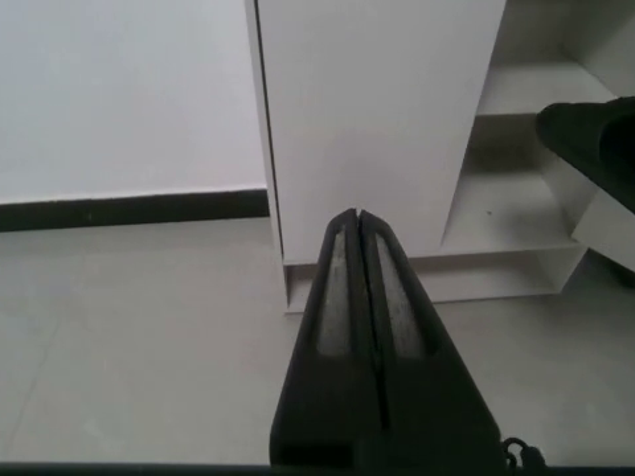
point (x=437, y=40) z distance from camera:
38.0 centimeters
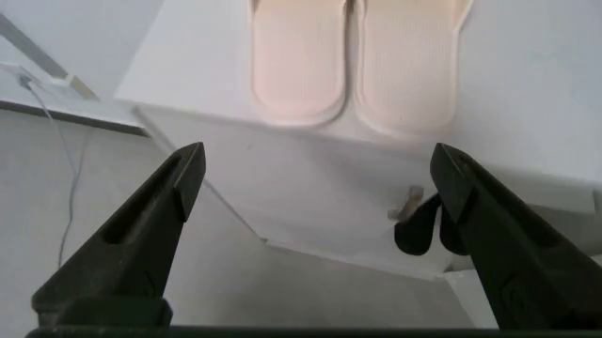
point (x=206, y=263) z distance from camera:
83.6 centimeters
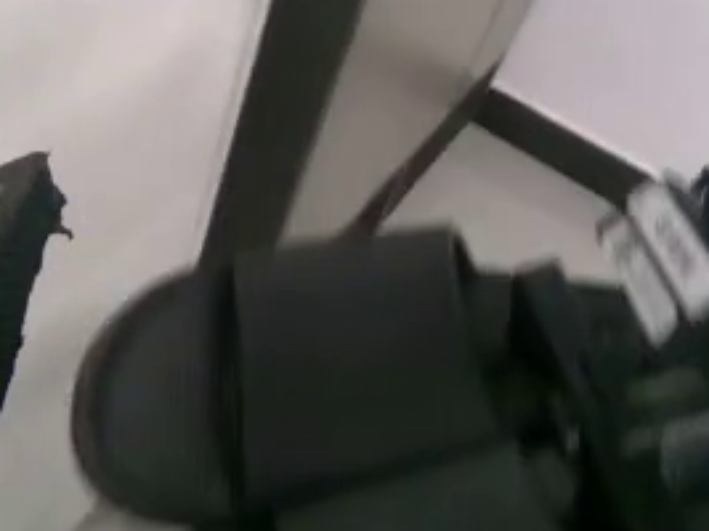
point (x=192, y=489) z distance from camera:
28.9 centimeters
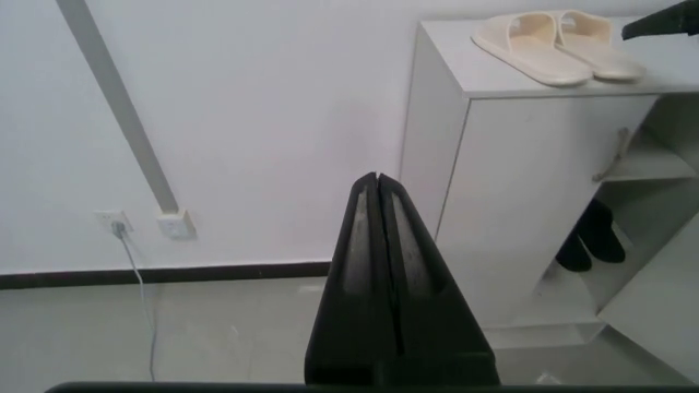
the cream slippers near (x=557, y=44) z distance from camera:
41.8 centimeters
